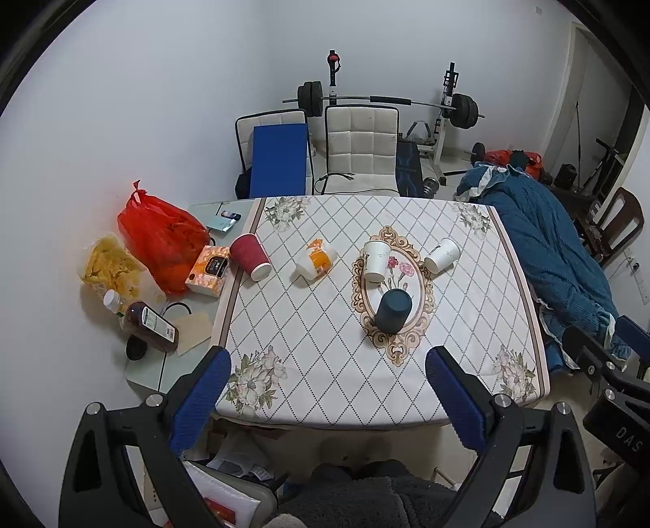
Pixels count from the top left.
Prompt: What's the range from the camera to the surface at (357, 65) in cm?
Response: Approximately 154.2 centimetres.

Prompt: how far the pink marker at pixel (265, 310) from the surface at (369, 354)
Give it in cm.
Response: I'd need a view that shows the pink marker, and this one doesn't.

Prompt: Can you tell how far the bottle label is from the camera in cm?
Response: It's roughly 47.6 centimetres from the lens.

